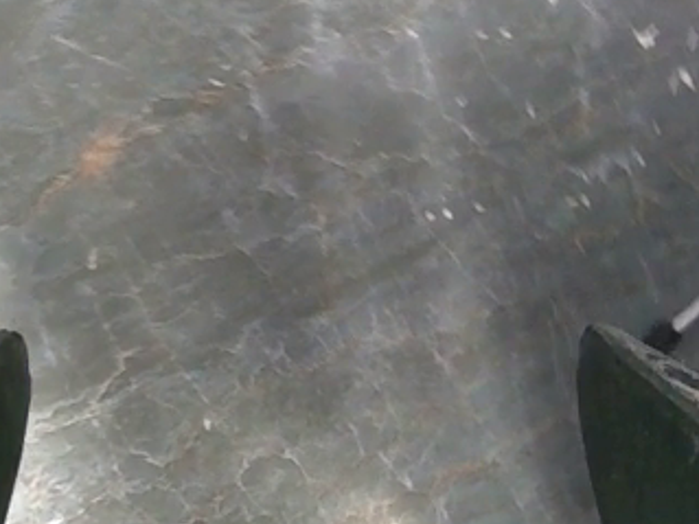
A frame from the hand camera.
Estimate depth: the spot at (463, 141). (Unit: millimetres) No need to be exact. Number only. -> 375
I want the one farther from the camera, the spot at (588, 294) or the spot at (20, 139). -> spot at (588, 294)
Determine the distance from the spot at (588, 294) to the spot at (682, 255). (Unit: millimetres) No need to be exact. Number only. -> 48
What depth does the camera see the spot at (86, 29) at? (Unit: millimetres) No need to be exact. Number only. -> 333
